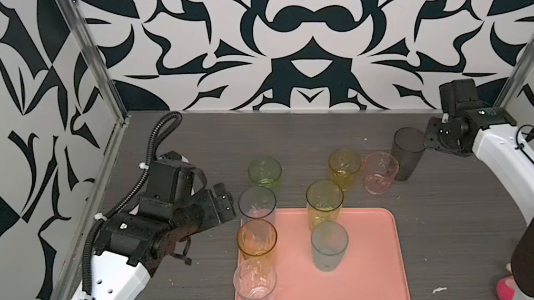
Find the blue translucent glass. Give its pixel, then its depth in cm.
(254, 201), 88.1 cm
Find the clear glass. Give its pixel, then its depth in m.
(257, 286), 0.879 m
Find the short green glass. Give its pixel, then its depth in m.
(262, 171), 1.024 m
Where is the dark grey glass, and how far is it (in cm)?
(410, 143), 99.1 cm
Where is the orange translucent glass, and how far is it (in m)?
(254, 239), 0.884 m
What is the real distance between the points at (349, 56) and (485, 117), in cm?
55.2
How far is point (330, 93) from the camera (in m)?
1.245
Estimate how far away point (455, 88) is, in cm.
72.6
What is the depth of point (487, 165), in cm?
63.8
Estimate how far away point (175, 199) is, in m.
0.575
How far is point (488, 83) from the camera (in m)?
1.215
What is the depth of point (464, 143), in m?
0.683
